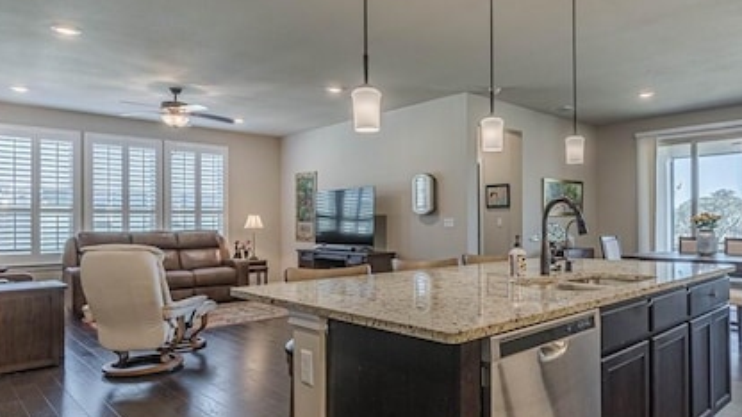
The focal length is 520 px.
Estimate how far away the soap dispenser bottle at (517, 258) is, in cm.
279.9
